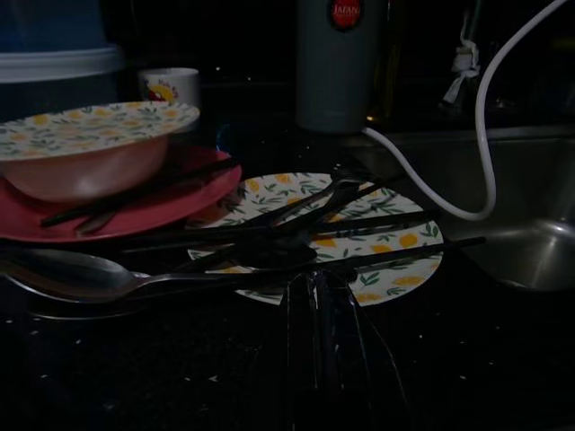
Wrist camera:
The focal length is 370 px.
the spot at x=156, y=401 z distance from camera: 15.8 centimetres.
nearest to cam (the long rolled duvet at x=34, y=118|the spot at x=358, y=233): Long rolled duvet not found.
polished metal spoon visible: 1.
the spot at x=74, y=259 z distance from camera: 19.6 centimetres.
